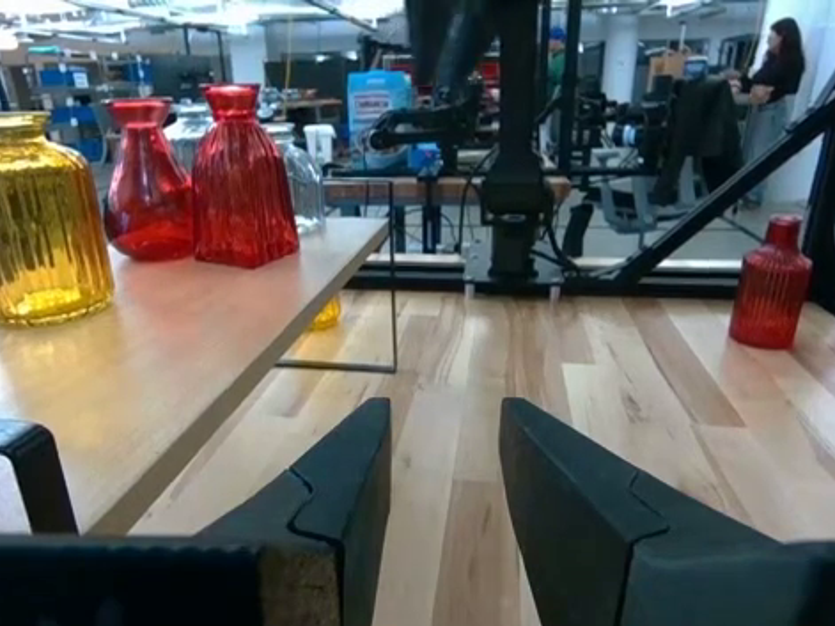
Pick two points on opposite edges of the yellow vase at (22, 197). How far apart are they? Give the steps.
Real size ≈ 9.5 cm
Endpoints: (2, 115), (53, 321)
Size in the image = sqrt((53 - 2)^2 + (321 - 115)^2) = 212 px
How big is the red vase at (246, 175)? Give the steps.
Real size ≈ 11.1 cm
Endpoints: (246, 86), (246, 266)
Size in the image = 266 - 86 = 180 px
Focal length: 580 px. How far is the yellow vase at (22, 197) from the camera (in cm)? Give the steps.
Depth = focal length * real size / size in the image = 580 * 9.5 / 212 = 26.0 cm
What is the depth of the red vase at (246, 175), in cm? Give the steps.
Depth = focal length * real size / size in the image = 580 * 11.1 / 180 = 35.8 cm
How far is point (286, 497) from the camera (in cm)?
6.7
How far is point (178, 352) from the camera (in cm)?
24.4
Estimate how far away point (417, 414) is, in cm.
47.8
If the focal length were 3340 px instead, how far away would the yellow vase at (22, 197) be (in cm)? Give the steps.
Depth = focal length * real size / size in the image = 3340 * 9.5 / 212 = 149.7 cm
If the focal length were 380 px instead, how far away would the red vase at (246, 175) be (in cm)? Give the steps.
Depth = focal length * real size / size in the image = 380 * 11.1 / 180 = 23.4 cm
